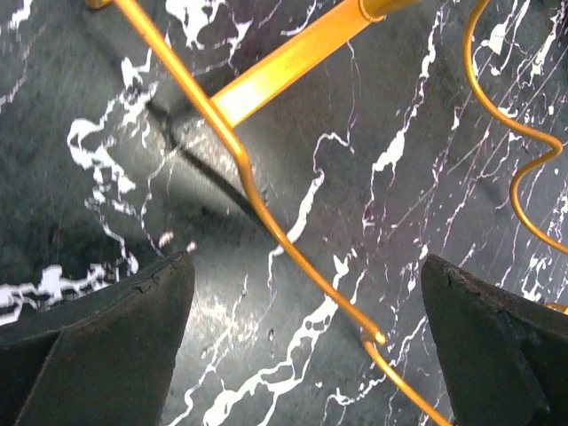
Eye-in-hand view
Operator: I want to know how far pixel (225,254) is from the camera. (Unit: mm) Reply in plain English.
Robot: It's roughly 181 mm from the lens.
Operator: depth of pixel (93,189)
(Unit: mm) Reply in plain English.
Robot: That's 154 mm.
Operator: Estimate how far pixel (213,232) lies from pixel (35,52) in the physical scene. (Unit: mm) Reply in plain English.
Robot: ~93 mm
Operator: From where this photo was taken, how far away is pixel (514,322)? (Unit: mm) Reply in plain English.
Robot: About 79 mm from the camera.
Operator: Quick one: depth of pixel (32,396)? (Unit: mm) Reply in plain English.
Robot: It's about 66 mm away.
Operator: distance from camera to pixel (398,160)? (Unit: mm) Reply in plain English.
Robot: Looks like 215 mm.
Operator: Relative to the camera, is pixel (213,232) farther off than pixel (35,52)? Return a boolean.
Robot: true
